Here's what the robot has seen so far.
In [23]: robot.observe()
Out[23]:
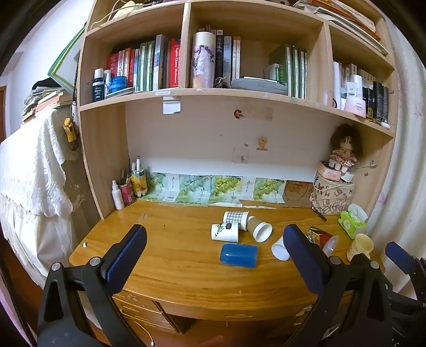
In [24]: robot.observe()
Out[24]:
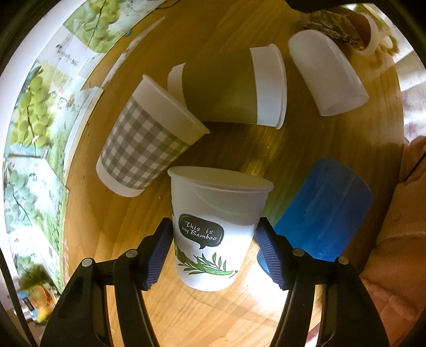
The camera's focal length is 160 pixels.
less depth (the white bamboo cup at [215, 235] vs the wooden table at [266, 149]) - The white bamboo cup.
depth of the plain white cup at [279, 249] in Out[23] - 17in.
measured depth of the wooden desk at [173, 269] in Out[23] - 16in.
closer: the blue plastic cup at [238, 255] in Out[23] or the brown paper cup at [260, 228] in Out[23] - The blue plastic cup.
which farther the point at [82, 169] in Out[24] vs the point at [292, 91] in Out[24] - The point at [82, 169] in Out[24].
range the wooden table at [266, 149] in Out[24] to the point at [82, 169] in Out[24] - 9in.
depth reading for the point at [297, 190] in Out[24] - 6in.
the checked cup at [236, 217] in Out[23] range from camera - 21in.
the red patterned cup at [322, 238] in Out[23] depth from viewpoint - 16in.
